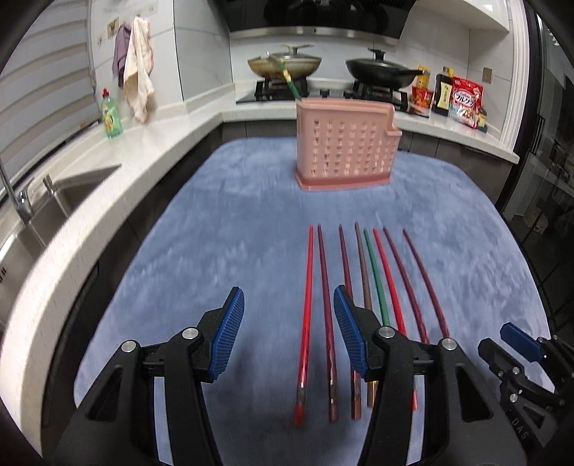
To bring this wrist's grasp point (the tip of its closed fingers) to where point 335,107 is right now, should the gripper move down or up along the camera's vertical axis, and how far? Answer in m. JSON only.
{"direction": "up", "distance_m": 0.211}

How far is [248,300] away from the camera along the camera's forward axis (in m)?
0.22

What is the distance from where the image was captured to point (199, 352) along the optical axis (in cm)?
6.8

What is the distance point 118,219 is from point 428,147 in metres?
0.93

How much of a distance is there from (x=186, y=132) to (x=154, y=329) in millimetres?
482

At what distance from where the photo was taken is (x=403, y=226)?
0.998 feet

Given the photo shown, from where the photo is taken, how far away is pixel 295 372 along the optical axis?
169 millimetres

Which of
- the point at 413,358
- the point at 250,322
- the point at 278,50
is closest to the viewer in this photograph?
the point at 413,358

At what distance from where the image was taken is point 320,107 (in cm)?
27.0

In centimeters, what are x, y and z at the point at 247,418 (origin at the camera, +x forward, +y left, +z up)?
(13.6, 3.4, -15.9)

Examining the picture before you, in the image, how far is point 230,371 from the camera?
6.62 inches

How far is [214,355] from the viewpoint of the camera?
6.8 cm

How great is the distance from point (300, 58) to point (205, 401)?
3.206 ft

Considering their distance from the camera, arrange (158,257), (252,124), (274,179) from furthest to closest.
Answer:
(252,124) > (274,179) > (158,257)

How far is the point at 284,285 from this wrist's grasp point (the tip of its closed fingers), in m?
0.11

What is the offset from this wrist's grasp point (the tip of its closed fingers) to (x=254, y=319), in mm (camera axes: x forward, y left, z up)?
(77, 33, -52)

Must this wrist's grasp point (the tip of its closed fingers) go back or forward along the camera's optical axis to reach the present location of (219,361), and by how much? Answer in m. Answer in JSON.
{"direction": "back", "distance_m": 0.060}

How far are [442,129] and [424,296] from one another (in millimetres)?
698

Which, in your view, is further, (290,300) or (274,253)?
(274,253)

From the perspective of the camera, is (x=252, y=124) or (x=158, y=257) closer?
(x=158, y=257)

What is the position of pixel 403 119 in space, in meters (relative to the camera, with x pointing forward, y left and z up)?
(0.595, -0.387, 0.379)

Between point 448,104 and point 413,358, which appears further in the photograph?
point 448,104

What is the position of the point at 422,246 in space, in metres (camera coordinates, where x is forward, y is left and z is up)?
(0.274, -0.193, -0.019)

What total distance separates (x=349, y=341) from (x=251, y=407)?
13.2cm

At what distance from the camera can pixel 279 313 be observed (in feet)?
0.70

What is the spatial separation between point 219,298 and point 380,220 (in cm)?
24.8

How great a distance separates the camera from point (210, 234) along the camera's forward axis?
0.29m
